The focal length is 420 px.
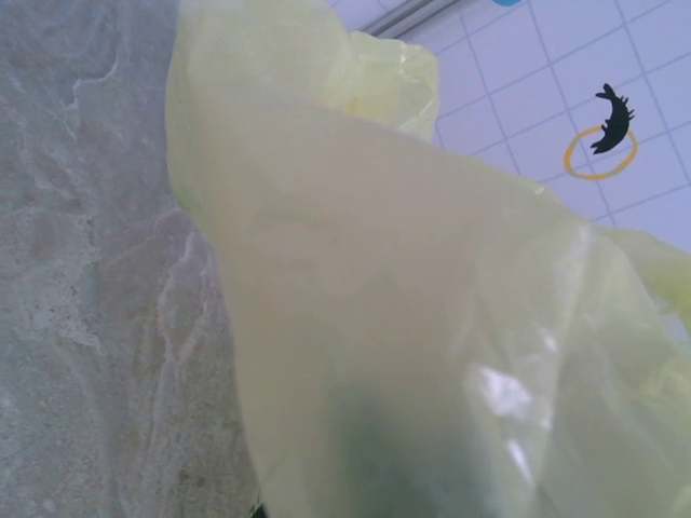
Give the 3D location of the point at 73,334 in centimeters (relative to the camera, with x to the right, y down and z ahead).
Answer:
(-13.7, 3.7, 21.2)

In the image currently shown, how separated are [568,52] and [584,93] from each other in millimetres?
59

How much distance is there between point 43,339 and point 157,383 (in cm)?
6.5

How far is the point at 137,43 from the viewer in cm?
31.4

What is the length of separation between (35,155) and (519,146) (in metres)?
0.537

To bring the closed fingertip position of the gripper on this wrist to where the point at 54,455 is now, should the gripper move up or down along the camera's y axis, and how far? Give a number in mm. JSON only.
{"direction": "down", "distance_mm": 55}

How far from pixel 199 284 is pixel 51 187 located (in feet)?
0.345

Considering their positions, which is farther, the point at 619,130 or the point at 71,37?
the point at 619,130

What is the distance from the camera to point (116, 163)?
0.265m

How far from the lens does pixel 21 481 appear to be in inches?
6.95

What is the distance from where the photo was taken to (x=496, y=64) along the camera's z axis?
58.2 centimetres

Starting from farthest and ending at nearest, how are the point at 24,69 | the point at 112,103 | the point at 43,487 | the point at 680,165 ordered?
1. the point at 680,165
2. the point at 112,103
3. the point at 24,69
4. the point at 43,487

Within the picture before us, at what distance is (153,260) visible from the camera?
267 mm

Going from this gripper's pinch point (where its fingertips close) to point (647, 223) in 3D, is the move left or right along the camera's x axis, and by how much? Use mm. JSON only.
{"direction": "right", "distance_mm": 361}

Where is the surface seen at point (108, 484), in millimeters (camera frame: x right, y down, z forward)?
(-115, 109, 204)

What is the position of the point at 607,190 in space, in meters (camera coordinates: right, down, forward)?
(0.325, -0.087, 0.518)

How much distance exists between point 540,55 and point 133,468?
0.629 m

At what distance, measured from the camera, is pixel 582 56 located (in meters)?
0.532

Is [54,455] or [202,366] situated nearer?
[54,455]

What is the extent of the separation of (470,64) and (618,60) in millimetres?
182

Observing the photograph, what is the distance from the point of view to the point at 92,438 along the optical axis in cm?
20.4

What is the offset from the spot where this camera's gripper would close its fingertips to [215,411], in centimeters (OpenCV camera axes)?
(-8.4, 6.4, 17.5)

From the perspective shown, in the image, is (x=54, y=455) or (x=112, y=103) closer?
(x=54, y=455)

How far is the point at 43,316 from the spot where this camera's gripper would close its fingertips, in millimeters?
183

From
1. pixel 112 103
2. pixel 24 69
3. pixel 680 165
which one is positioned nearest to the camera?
pixel 24 69

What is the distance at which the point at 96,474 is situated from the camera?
20.1 centimetres

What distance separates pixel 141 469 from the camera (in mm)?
220
